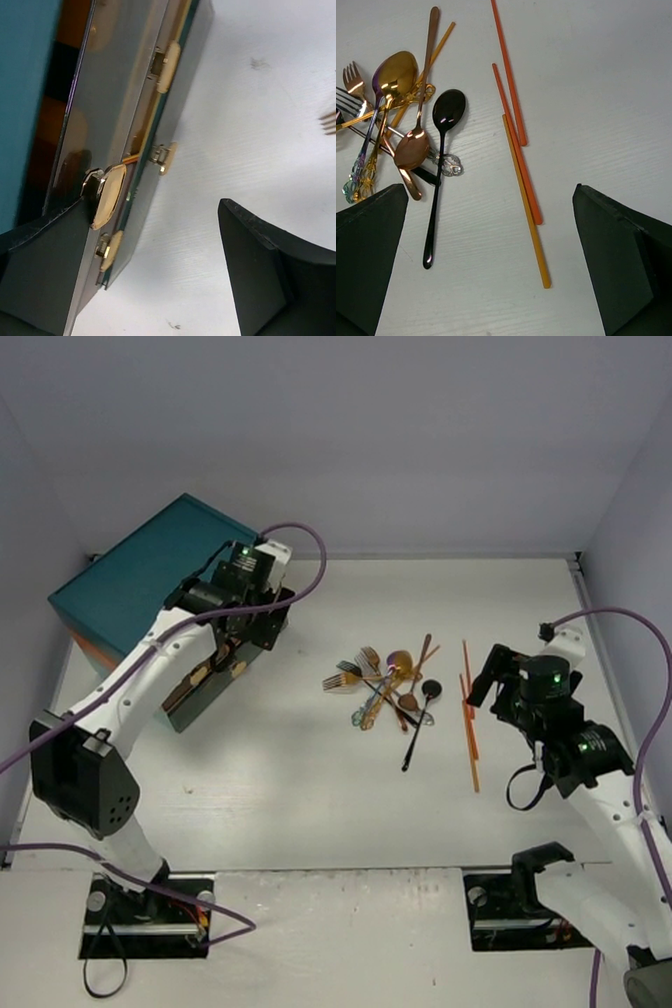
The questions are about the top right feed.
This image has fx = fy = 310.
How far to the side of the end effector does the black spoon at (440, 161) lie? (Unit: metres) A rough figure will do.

0.05 metres left

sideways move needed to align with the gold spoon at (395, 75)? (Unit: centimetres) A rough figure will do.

11 centimetres left

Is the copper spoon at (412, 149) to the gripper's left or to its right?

Left

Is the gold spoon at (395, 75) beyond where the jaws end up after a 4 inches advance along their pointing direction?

Yes

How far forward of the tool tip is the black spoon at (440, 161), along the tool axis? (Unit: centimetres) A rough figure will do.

14 centimetres

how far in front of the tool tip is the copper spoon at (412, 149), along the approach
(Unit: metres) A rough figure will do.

0.14 metres

